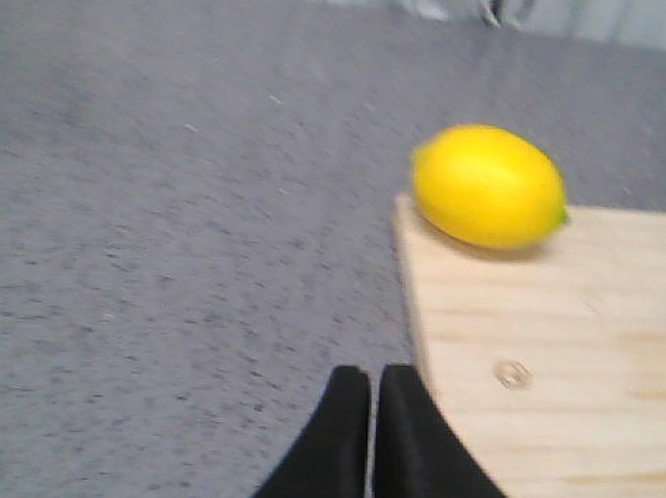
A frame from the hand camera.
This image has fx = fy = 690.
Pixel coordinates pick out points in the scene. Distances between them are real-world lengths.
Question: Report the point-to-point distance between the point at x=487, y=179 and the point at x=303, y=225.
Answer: 11.6 centimeters

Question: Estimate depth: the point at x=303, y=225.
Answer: 41.0 centimeters

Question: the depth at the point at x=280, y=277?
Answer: 37.7 centimeters

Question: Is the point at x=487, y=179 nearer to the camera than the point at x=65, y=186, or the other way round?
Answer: the point at x=487, y=179

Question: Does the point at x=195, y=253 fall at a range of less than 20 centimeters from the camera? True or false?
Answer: false

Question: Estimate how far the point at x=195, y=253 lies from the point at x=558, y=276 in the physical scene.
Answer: 20.1 centimeters

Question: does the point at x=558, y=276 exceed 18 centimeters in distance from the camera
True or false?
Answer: true

